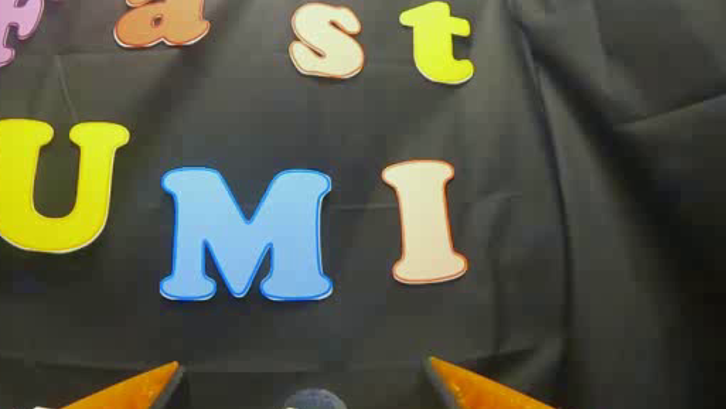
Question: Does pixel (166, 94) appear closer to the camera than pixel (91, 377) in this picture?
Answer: no

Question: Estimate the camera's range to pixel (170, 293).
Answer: roughly 0.862 meters

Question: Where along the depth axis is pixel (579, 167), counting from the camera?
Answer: roughly 0.860 meters

